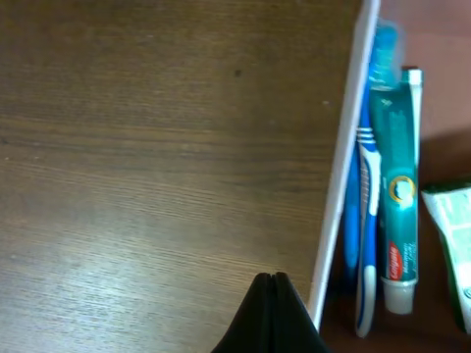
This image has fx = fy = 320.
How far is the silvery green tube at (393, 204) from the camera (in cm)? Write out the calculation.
Actual size ≈ 13.5 cm
Opposite edges: (391, 311), (396, 87)
Size in the image = sqrt((396 - 391)^2 + (311 - 87)^2) = 224 px
Depth = focal length * actual size / size in the image = 320 * 13.5 / 224 = 19.3 cm
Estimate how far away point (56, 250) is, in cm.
25.5
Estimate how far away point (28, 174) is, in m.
0.25
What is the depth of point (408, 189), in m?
0.18
